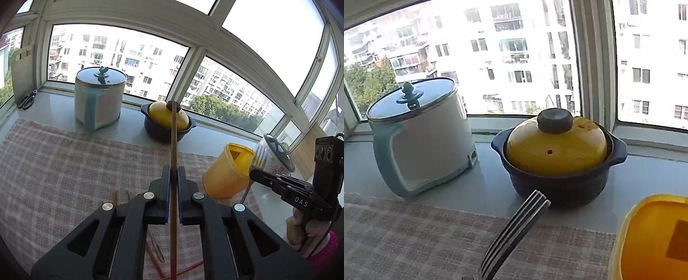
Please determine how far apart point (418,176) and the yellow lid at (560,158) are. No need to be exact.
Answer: 24 centimeters
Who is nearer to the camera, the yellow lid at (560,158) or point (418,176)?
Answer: The yellow lid at (560,158)
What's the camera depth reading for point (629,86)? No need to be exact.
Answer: 52 centimeters
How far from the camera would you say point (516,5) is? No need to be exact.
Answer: 50 centimeters
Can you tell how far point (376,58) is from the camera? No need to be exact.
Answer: 66 centimeters
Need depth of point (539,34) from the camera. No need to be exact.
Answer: 52 centimeters
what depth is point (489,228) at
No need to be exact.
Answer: 40 centimeters
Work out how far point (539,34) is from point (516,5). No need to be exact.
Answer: 7 centimeters
